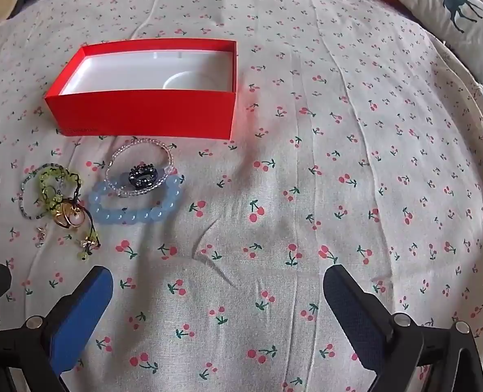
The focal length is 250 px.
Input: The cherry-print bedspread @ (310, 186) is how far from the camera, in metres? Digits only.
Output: 0.208
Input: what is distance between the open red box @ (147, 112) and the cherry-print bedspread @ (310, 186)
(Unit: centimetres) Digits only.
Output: 15.3
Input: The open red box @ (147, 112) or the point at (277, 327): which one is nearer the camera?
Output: point at (277, 327)
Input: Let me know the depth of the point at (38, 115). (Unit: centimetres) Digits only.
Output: 21.3
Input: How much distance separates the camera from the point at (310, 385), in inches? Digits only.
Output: 5.1
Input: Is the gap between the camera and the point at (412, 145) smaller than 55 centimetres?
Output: yes
